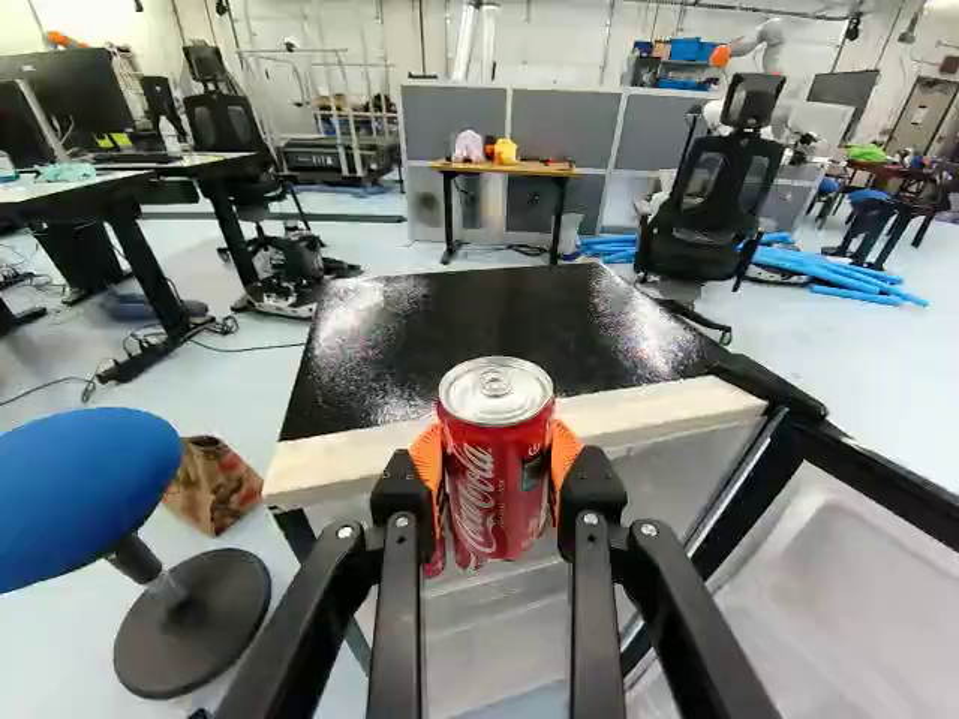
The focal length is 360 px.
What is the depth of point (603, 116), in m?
2.652
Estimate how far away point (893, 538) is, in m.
0.276
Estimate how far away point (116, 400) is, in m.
1.455
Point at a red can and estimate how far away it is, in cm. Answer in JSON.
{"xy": [496, 481], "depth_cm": 16.8}
